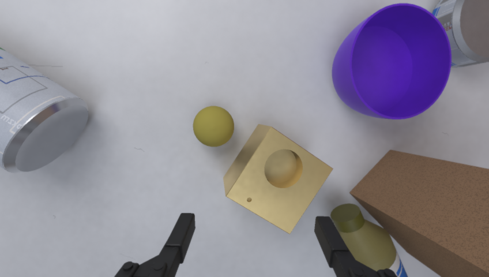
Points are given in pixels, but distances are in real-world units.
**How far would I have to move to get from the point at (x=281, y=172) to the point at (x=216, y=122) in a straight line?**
3 inches

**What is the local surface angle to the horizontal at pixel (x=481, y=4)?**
0°

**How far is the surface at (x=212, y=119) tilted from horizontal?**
23°

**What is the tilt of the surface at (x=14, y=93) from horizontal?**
41°

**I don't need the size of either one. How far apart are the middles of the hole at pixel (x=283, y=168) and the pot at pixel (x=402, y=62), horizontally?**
6 inches

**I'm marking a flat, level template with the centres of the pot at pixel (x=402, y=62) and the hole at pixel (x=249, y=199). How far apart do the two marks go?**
8 inches

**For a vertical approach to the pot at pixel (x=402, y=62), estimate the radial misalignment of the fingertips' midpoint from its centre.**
8 inches

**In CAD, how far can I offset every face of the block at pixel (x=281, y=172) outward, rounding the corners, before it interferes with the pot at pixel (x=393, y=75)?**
3 inches

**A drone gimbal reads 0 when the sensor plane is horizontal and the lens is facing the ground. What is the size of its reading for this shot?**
10°

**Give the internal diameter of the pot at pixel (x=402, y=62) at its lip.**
4 inches

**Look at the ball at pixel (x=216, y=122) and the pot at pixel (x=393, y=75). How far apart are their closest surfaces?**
5 inches

